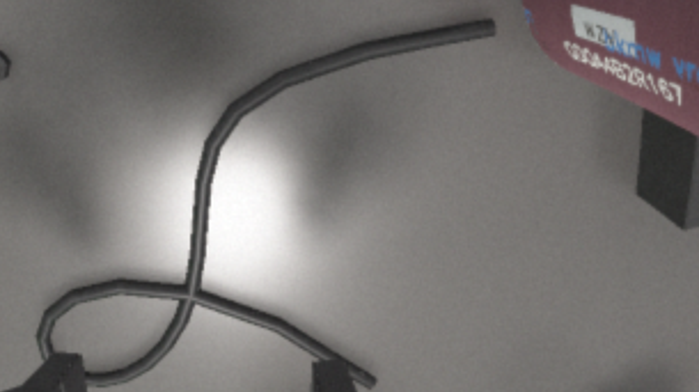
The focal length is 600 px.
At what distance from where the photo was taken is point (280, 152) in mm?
203

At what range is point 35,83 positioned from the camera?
178 millimetres

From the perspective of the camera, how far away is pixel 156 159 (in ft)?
0.644

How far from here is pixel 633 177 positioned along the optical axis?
0.234 meters

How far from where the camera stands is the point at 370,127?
205 mm

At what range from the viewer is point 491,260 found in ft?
0.777

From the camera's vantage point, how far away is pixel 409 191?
0.218 metres

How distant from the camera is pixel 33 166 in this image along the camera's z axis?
189 mm
